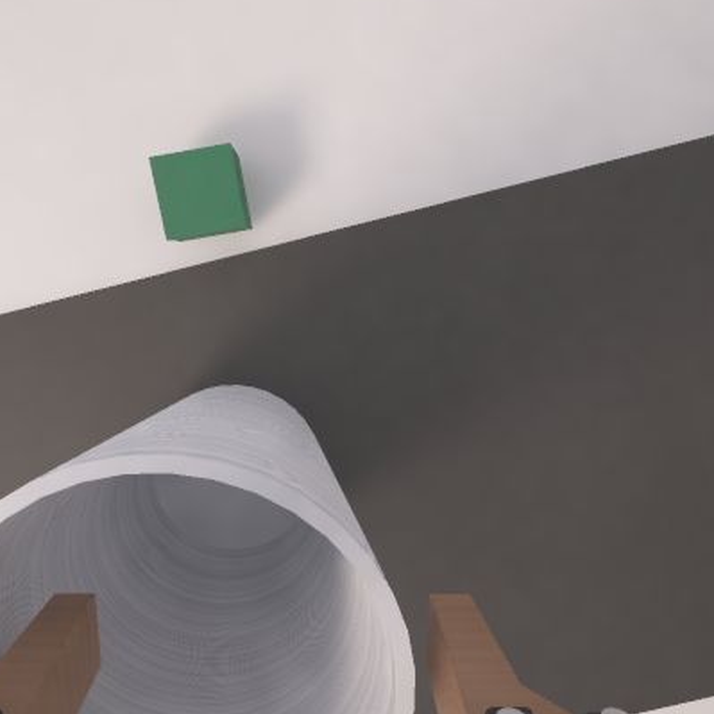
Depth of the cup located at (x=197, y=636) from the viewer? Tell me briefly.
Somewhere near 16.2 cm.

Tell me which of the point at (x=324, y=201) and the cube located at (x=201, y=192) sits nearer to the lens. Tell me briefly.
I'd say the cube located at (x=201, y=192).

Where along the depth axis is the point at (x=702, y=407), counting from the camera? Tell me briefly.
The camera is 21.2 cm from the point at (x=702, y=407).

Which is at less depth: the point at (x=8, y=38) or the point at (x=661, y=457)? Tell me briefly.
The point at (x=8, y=38), it seems.

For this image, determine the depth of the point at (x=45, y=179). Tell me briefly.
About 18.0 cm.

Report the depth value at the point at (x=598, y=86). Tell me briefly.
Its depth is about 19.1 cm.

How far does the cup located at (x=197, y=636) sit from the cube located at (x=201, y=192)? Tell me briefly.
Around 12.4 cm.

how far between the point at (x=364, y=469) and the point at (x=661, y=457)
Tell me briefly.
Roughly 10.4 cm.

